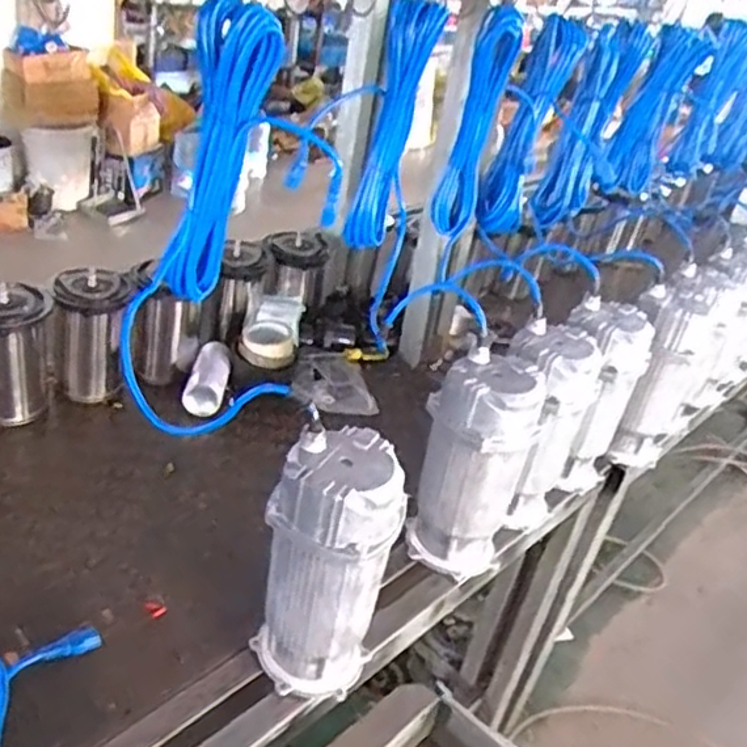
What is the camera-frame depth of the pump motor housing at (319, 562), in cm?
83.7
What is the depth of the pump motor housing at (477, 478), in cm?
102.3
